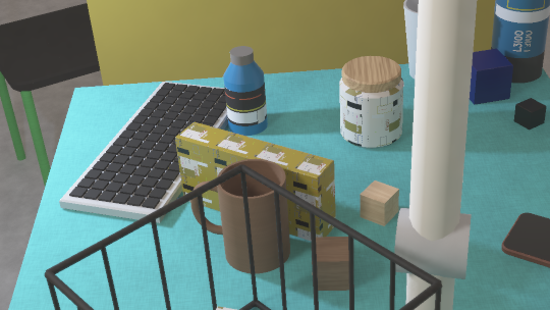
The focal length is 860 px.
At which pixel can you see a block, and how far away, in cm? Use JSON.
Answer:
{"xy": [332, 263], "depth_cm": 86.8}

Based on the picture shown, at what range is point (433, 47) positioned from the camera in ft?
2.014

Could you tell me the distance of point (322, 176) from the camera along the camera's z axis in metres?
0.912

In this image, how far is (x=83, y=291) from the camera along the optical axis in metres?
0.912

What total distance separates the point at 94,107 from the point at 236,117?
23.2 cm

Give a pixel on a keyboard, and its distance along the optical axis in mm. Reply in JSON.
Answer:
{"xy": [146, 154], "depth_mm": 1097}

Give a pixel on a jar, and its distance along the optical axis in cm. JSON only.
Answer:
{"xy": [371, 102], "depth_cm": 106.2}

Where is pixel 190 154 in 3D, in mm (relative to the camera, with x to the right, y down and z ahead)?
(-96, -1, 988)

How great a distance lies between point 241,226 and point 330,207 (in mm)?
118

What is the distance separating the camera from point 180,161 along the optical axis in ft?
3.295

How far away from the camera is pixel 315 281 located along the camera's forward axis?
76.8 centimetres

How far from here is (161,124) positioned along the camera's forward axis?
1.155 m

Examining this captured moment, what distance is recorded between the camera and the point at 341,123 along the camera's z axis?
1.116 m

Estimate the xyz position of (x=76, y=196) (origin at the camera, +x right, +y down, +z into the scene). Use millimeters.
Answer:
(-236, 49, 1031)

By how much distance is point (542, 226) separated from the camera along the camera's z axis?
3.086ft

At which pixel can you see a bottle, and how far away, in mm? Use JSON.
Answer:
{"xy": [244, 93], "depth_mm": 1115}
